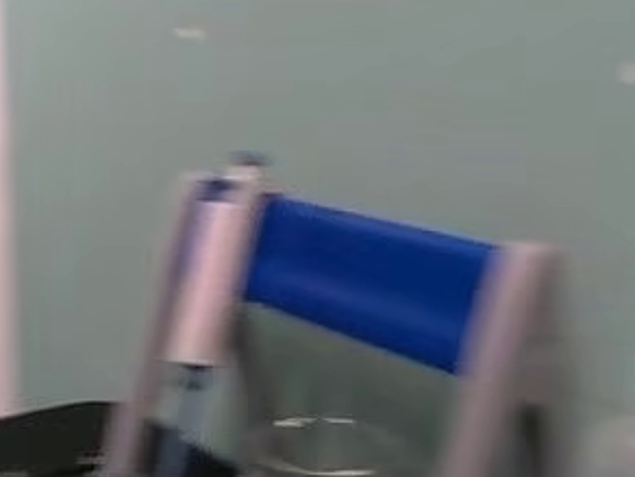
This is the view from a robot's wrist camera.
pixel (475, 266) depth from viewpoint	430 mm
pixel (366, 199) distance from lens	614 mm
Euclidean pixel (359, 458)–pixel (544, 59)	283 mm
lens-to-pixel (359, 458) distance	573 mm
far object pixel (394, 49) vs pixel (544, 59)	pixel (394, 49)
